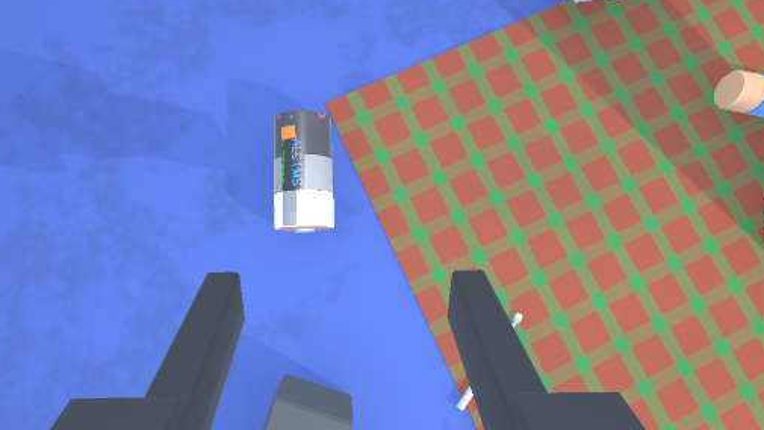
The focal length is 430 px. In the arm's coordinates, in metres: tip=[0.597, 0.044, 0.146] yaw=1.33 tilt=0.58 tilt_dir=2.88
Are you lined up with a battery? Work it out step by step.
Battery: at (303, 171)
Going straight down, the gripper lands at: (344, 282)
Offset right in the image: about -0.017 m
Offset up in the image: about 0.046 m
Image right, in the arm's axes = (cos(yaw), sin(yaw)) = (cos(1.33), sin(1.33)) = (0.238, 0.971)
Image up, in the arm's axes = (-sin(yaw), cos(yaw)) = (-0.971, 0.238)
Move = offset right * image right + offset up * image up = -0.017 * (0.238, 0.971) + 0.046 * (-0.971, 0.238) = (-0.049, -0.006) m
Goal = tip + move = (0.597, 0.044) + (-0.049, -0.006) = (0.548, 0.038) m
Distance to move = sqrt((-0.049)^2 + (-0.006)^2) = 0.049 m
Lined up (within 0.02 m)? 0.049 >= 0.02, so no
